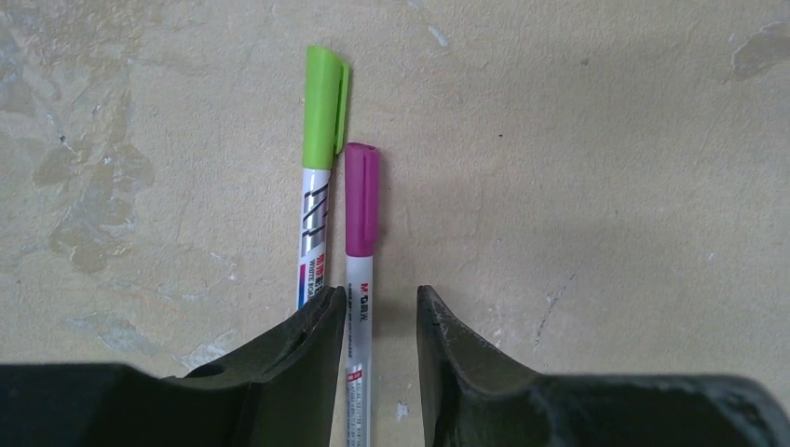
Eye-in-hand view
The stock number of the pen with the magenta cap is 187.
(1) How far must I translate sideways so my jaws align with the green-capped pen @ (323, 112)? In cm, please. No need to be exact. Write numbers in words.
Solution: Left: two centimetres.
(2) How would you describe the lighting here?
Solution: Dim and fairly even, with soft shadows.
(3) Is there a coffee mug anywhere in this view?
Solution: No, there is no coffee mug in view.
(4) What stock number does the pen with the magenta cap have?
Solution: Its stock number is 187.
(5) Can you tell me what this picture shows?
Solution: Two white-bodied pens, one with a green cap and one with a magenta cap, lie side by side on a worn beige surface, with dark gripper fingers at the bottom of the view.
